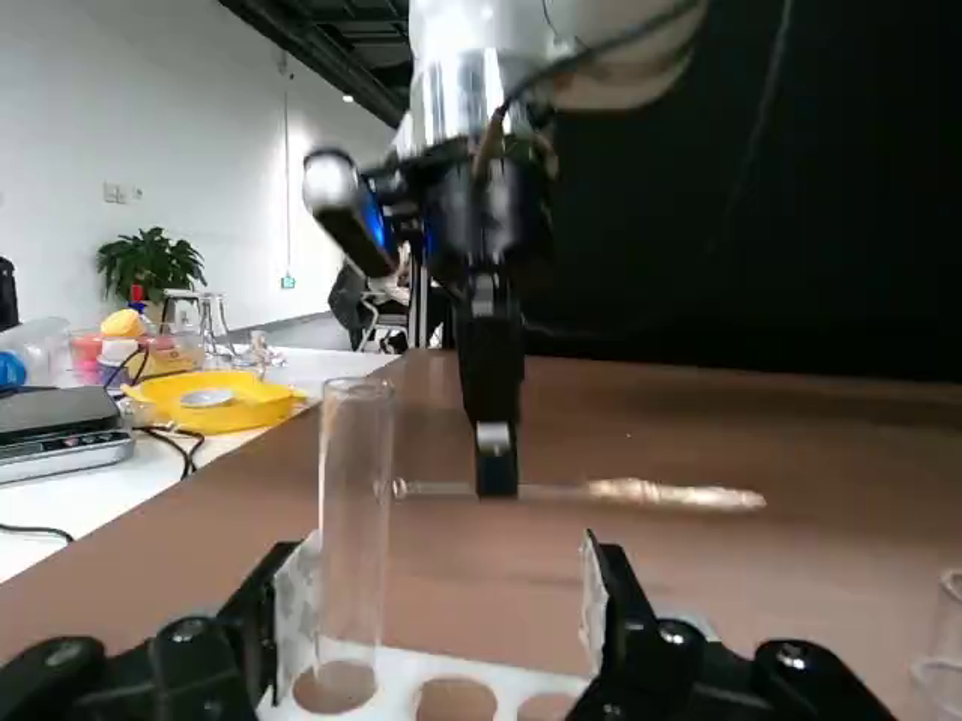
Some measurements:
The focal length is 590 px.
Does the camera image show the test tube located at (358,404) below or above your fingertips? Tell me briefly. In the camera image, the test tube located at (358,404) is above the fingertips.
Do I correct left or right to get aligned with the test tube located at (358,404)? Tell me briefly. Left, no doubt.
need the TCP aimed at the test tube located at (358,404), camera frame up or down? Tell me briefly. Up.
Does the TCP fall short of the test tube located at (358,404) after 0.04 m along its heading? no
